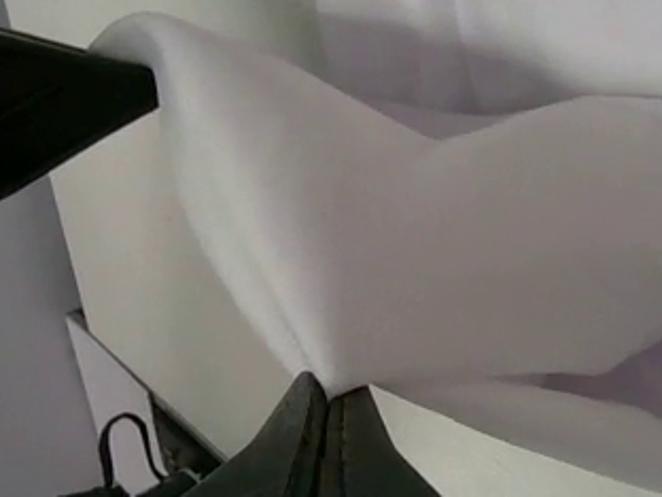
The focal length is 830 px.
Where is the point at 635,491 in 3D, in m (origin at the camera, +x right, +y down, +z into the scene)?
(0.122, 0.097, 0.322)

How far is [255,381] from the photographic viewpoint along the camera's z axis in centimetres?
58.4

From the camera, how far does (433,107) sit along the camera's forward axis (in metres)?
0.331

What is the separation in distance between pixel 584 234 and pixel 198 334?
457 mm

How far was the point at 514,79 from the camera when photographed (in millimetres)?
299

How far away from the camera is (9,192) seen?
302 millimetres

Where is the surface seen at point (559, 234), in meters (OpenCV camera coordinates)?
(0.061, -0.004, 0.219)

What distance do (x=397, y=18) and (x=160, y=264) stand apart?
1.233ft

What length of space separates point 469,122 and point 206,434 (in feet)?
1.580

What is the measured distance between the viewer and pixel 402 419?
0.445 metres

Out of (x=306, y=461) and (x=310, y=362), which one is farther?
(x=310, y=362)

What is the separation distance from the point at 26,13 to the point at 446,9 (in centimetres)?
49.4

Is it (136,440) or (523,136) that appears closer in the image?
(523,136)

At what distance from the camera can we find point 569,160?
23.1cm

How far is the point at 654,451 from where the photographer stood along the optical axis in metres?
0.239

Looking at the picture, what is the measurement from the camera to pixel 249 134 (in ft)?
0.679

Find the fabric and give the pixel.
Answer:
[497, 228]
